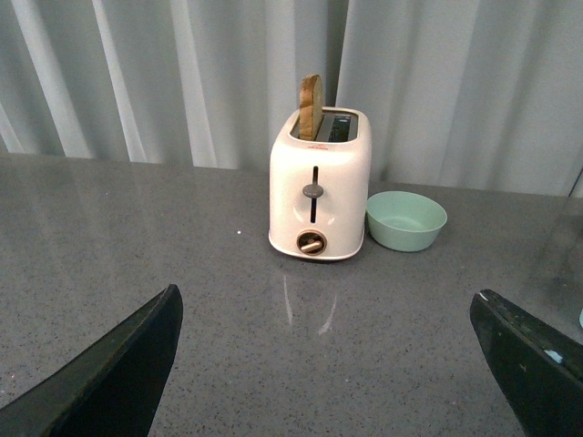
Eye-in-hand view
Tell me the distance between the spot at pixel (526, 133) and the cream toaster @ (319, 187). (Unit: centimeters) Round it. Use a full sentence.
The distance separating the spot at pixel (526, 133) and the cream toaster @ (319, 187) is roughly 48 cm.

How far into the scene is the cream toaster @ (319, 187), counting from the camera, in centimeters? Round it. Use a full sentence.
The distance between the lens and the cream toaster @ (319, 187) is 42 cm.

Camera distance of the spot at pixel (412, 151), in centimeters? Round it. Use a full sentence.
The camera's distance to the spot at pixel (412, 151) comes out to 71 cm.

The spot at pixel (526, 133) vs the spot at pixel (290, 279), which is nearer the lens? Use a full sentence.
In the depth comparison of the spot at pixel (526, 133) and the spot at pixel (290, 279), the closer one is the spot at pixel (290, 279).

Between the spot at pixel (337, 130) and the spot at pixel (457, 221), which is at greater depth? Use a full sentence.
Of the spot at pixel (337, 130) and the spot at pixel (457, 221), the one sitting further away is the spot at pixel (457, 221).

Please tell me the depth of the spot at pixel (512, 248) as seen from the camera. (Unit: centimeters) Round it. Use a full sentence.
The spot at pixel (512, 248) has a depth from the camera of 54 cm.

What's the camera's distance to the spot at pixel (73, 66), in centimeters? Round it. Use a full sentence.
Along the camera's viewing axis, the spot at pixel (73, 66) is 72 cm out.

